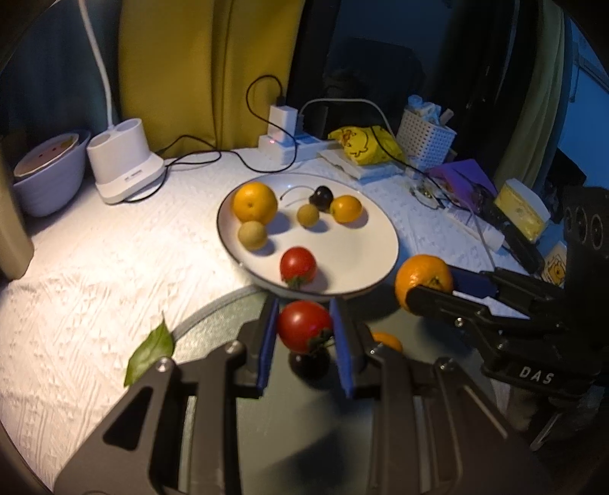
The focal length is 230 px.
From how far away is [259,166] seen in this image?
340 millimetres

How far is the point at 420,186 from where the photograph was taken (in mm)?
386

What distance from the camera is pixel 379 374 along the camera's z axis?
6.9cm

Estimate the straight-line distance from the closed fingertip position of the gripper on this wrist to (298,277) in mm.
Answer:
45

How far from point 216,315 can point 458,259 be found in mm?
302

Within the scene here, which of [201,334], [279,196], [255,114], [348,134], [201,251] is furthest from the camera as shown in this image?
[348,134]

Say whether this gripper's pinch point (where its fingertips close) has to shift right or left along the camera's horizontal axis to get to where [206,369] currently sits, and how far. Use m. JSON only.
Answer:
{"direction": "left", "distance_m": 0.032}

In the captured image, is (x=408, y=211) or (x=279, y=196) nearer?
(x=279, y=196)

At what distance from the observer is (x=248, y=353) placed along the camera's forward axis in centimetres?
7.6

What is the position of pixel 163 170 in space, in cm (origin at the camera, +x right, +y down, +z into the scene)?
(-19.2, -10.5, 26.9)

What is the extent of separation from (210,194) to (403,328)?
0.26 metres

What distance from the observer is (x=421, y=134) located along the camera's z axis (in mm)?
391

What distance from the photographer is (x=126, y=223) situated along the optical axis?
0.680 feet

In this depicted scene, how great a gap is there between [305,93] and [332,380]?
1.529 feet

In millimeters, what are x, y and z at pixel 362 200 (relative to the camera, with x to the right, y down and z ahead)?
(72, -55, 274)

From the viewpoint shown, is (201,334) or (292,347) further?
(201,334)

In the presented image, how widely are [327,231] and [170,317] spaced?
0.575 feet

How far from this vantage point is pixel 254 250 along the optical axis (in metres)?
0.21

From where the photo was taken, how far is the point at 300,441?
0.11 meters

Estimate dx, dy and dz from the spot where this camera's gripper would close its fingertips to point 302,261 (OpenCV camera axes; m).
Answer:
(0.000, -0.023, 0.047)

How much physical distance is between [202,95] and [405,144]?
1.346ft

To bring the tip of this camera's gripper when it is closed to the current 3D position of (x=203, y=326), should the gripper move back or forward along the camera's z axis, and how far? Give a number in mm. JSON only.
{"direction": "forward", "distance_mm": 24}

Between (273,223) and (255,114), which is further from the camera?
(255,114)

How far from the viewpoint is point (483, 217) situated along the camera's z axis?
1.086 ft

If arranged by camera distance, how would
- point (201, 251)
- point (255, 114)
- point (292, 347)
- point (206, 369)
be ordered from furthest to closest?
point (255, 114), point (201, 251), point (292, 347), point (206, 369)

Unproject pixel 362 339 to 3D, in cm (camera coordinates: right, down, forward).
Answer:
(2.4, 3.7, 8.6)

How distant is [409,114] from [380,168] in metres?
0.18
